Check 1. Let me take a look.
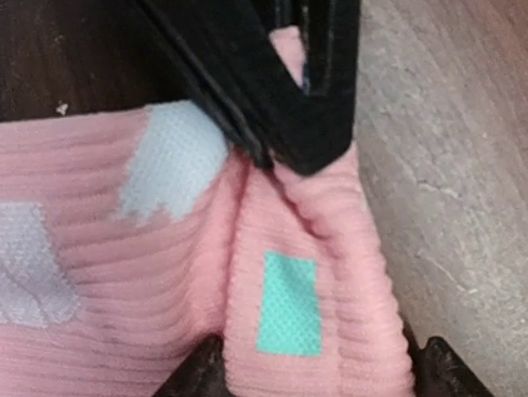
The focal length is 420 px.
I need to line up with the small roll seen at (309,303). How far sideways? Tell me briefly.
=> About 0.003 m left.
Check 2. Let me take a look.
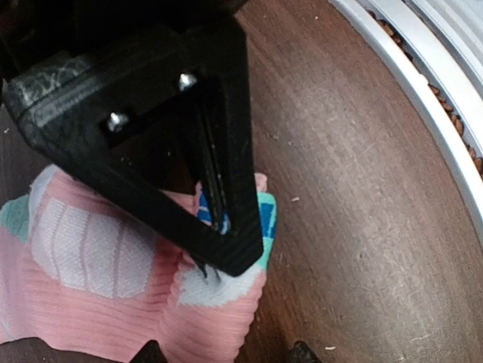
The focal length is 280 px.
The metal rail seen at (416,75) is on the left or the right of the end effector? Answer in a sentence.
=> That's right.
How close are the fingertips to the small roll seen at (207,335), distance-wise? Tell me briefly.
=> My estimate: 0.011 m.
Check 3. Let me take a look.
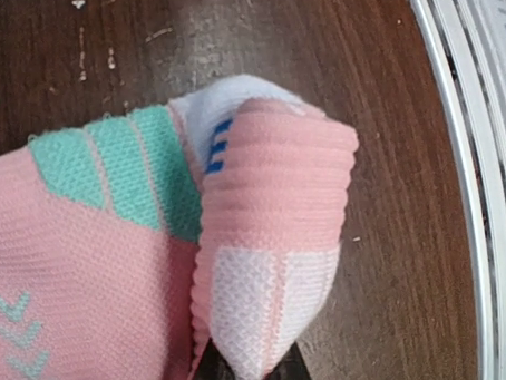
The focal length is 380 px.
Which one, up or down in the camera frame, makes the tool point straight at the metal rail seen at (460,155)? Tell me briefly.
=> Up, toward the metal rail seen at (460,155).
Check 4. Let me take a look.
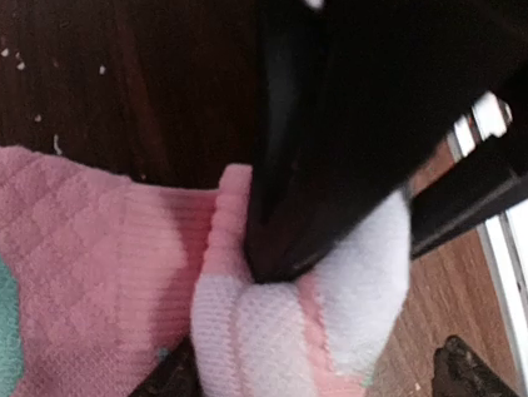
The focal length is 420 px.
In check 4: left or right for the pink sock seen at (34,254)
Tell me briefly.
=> Confirmed: left.
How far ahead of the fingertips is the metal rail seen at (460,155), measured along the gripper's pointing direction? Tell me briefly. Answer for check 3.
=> About 0.091 m.
